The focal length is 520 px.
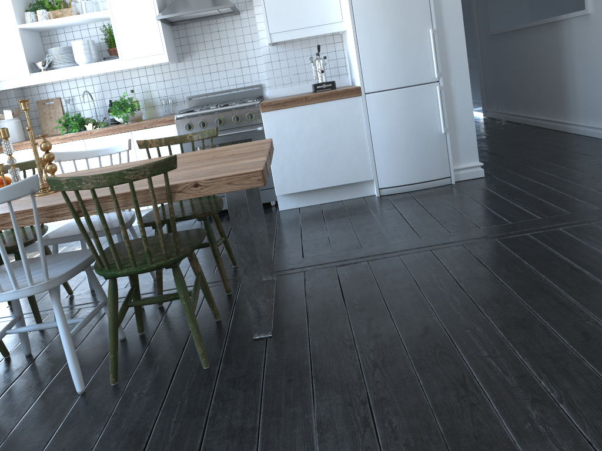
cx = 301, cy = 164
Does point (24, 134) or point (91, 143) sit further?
point (24, 134)

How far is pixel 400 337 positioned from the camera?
1963 millimetres

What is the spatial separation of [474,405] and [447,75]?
294 cm

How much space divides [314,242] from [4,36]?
315 centimetres

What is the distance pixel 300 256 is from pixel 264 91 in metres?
2.15

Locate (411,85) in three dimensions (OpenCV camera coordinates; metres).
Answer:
(0.84, -0.60, 3.93)

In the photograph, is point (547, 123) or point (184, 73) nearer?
point (184, 73)

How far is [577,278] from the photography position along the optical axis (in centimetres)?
219

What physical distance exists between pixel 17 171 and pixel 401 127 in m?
2.64

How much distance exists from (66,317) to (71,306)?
0.49 ft

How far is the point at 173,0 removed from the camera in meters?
4.63

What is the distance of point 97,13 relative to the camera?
4270mm

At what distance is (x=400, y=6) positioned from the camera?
3.84 metres

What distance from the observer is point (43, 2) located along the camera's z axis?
4.47 metres

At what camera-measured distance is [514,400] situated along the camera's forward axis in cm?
151

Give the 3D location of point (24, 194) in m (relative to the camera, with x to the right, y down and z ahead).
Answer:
(-0.96, 0.11, 1.80)

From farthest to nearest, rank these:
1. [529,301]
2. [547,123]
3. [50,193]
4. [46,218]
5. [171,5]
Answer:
[547,123] > [171,5] > [50,193] > [529,301] > [46,218]

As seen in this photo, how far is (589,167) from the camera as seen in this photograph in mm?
3902

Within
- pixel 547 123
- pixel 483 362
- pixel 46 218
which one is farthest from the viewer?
pixel 547 123

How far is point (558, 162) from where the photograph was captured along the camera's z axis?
13.8ft

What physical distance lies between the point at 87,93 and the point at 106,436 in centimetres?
368

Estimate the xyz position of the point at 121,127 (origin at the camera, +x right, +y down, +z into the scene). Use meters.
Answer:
(-1.48, -0.30, 4.29)

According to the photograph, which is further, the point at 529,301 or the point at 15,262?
the point at 15,262
